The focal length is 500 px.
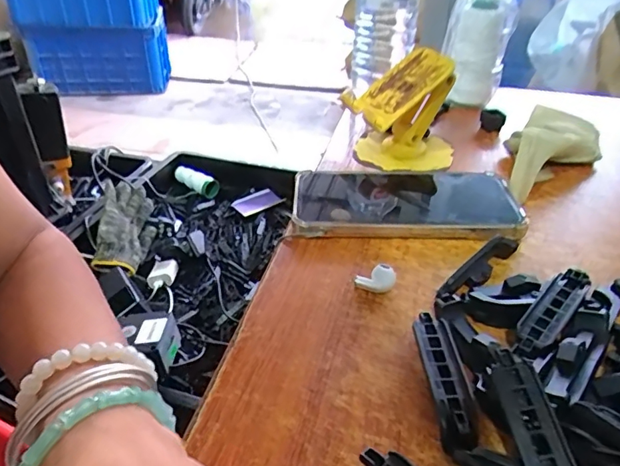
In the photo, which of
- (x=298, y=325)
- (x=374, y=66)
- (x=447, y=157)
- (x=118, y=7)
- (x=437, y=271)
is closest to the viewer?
(x=298, y=325)

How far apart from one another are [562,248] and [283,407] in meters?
0.23

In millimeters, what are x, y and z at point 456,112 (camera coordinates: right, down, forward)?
(161, -132, 542)

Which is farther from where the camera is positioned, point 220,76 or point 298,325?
point 220,76

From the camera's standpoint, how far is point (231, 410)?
0.24m

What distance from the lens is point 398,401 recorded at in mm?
246

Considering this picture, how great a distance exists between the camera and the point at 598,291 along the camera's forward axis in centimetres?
29.5

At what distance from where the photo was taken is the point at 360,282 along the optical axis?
1.020 ft

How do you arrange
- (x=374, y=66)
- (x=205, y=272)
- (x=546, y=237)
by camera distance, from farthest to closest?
(x=205, y=272), (x=374, y=66), (x=546, y=237)

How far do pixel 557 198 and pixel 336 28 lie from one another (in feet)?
7.61

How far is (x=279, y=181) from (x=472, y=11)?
0.57 meters

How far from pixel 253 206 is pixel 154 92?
150.3cm

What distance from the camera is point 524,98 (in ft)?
2.12

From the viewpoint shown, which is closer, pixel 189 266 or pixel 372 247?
pixel 372 247

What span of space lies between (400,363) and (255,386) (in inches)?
3.07

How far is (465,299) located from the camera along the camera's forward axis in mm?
290

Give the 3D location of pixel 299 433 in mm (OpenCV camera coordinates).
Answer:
(-5, 93, 232)

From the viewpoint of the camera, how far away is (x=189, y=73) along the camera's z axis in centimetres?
274.8

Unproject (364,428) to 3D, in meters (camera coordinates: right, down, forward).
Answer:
(0.026, 0.092, 0.234)

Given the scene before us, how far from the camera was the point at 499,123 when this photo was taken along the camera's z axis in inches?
20.39

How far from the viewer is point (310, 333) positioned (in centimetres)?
28.3

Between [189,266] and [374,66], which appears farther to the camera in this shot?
[189,266]
